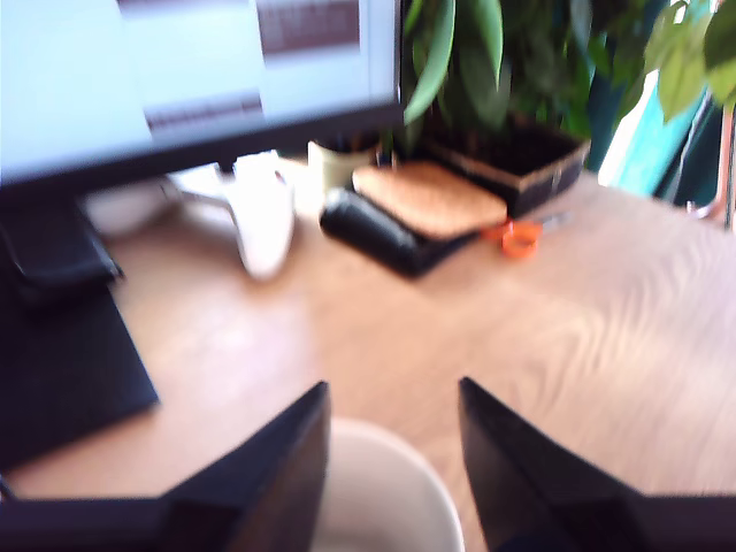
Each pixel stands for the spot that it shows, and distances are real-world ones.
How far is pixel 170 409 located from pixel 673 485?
0.313 meters

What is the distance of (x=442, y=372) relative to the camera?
37.7 centimetres

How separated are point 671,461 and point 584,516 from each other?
0.313 m

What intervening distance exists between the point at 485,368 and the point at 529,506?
12.05 inches

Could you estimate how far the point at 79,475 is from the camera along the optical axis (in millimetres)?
299

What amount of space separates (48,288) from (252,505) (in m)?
0.389

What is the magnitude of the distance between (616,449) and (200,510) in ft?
1.070

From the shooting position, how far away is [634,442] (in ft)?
1.093

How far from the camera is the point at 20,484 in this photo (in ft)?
0.958

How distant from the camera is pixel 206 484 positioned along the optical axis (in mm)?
84

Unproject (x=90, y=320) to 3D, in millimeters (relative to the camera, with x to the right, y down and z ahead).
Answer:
(-214, 35, 399)

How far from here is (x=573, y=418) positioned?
347 mm

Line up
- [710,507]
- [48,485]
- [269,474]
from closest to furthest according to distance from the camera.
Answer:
[710,507]
[269,474]
[48,485]

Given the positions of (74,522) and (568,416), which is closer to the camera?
(74,522)

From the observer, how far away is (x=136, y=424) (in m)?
0.330

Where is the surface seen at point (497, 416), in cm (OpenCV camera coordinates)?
(2.6, 2.9, 10.7)

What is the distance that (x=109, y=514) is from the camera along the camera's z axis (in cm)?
5.7

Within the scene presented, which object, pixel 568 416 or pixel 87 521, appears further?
pixel 568 416

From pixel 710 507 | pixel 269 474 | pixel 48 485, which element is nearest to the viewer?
pixel 710 507

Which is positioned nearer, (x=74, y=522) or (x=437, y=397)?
(x=74, y=522)

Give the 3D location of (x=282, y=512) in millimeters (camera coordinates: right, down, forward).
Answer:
(-16, 42, 92)

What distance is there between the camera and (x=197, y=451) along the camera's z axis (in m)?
0.316

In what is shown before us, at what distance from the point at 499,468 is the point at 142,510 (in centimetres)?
6.3
